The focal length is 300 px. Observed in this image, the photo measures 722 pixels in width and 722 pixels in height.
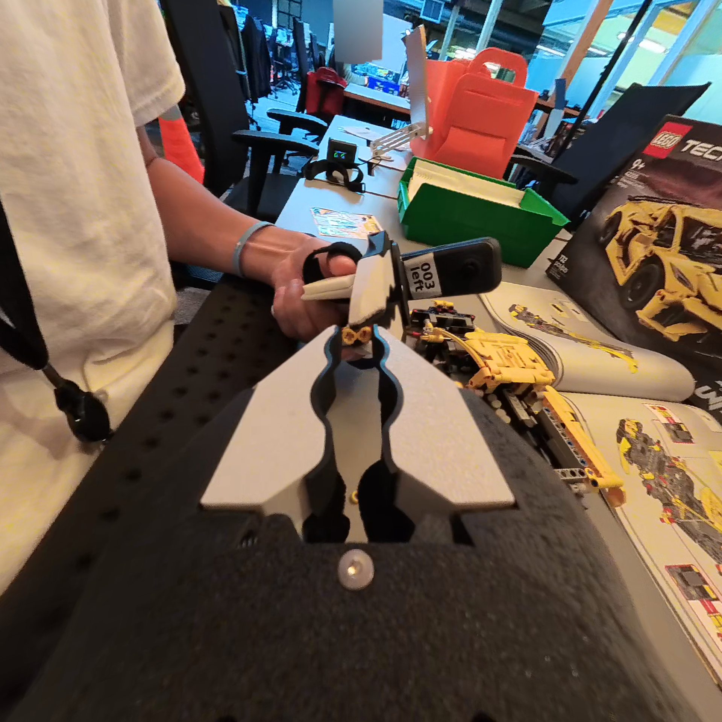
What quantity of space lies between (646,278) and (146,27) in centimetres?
64.8

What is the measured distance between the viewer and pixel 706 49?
12.214ft

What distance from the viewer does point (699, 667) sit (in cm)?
19.0

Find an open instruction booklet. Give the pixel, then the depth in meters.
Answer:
(578, 351), 0.349 meters

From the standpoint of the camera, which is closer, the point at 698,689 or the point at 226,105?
the point at 698,689

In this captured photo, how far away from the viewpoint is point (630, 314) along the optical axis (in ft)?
1.529

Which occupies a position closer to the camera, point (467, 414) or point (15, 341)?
point (467, 414)

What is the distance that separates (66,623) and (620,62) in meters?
7.488

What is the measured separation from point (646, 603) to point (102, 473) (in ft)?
1.191

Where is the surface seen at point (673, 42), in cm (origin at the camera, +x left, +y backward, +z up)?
(-428.4, -415.5, 437.2)

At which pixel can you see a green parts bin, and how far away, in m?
(469, 215), 0.538 m

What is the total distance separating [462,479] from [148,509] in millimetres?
67

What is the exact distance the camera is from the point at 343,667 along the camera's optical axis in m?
0.040

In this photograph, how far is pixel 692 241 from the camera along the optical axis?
403 millimetres

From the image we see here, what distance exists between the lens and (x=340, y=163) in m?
0.741

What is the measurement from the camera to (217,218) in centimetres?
32.5

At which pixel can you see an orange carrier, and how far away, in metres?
(477, 113), 0.884 metres

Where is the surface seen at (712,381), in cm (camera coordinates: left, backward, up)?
(-43.6, -37.7, -2.5)

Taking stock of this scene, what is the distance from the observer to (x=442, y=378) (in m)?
0.100

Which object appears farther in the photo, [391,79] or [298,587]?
[391,79]
